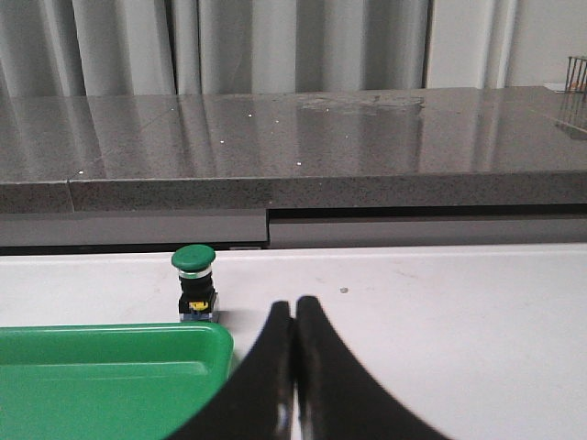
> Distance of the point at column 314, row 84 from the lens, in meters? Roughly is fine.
1.14 meters
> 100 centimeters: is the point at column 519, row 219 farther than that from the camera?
No
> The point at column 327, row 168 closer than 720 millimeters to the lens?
Yes
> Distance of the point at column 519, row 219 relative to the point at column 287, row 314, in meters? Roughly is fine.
0.53 meters
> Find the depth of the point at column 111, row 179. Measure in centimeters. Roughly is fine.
52 centimeters
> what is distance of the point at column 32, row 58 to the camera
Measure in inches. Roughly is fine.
44 inches
